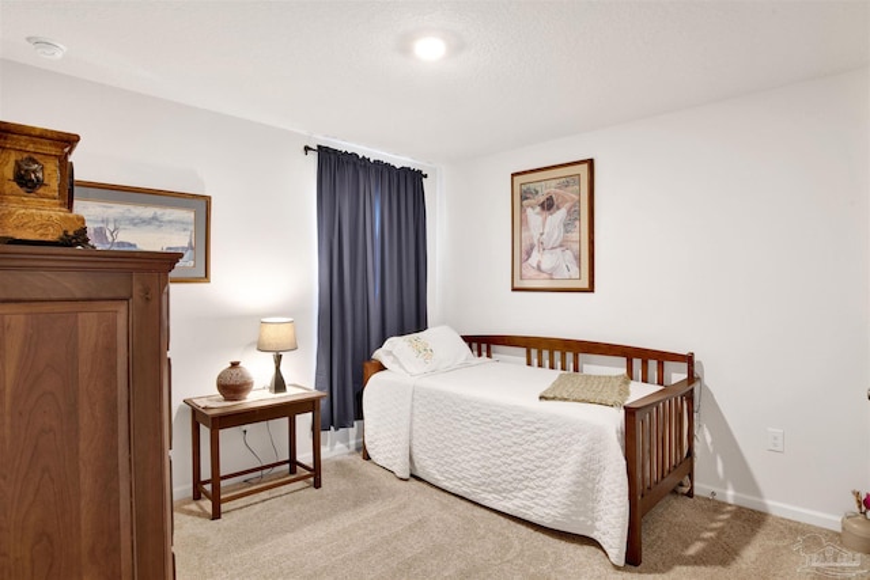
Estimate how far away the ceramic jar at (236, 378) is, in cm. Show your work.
Endpoints: (222, 369), (246, 397)
Actual size ~ 20.7 cm
Size in the image = sqrt((246 - 222)**2 + (397 - 369)**2) = 37 px
Focal length ~ 500 px
Distance from the camera = focal length * actual size / size in the image = 500 * 20.7 / 37 = 279.7 cm
